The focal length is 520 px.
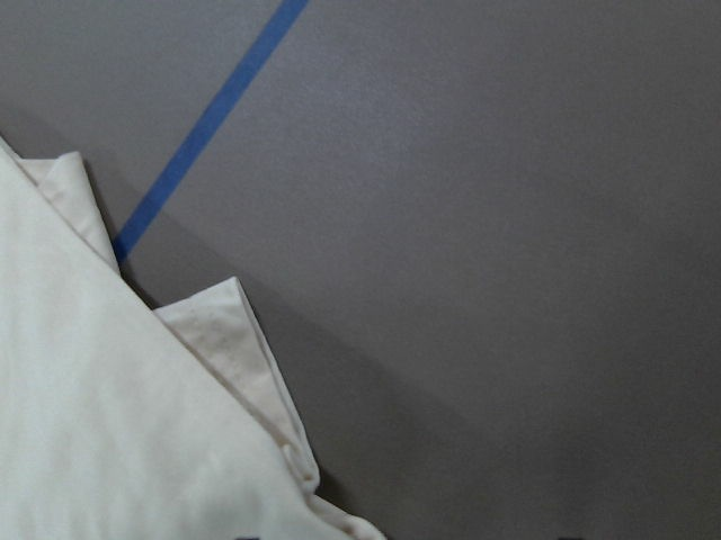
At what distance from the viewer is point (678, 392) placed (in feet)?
0.489

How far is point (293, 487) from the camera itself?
6.09 inches

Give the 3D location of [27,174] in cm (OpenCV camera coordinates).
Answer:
(-14.3, -4.0, 22.3)

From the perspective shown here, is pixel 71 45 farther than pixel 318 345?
Yes

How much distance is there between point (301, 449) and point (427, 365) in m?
0.051

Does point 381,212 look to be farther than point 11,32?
No

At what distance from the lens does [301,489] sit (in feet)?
0.526

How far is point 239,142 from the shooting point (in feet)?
0.675

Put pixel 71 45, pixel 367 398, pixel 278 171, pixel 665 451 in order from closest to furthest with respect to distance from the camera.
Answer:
pixel 665 451 → pixel 367 398 → pixel 278 171 → pixel 71 45

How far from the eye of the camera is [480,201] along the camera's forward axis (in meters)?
0.174

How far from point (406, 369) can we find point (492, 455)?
37mm

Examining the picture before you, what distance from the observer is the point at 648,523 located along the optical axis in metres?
0.146

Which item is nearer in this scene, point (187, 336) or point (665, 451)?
point (665, 451)

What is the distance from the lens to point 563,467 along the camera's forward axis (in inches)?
6.11

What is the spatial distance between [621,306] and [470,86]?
88mm

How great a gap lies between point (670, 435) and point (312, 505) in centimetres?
10.9

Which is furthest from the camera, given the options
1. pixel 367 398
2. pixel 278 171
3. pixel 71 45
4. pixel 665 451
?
pixel 71 45

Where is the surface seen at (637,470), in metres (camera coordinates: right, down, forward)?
(0.079, 0.058, 0.149)

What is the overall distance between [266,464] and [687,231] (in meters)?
0.142

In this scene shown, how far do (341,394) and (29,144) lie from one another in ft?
0.616

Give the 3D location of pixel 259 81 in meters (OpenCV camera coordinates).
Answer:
(-0.041, -0.074, 0.207)

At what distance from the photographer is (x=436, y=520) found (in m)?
0.164

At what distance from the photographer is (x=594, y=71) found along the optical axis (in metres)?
0.169
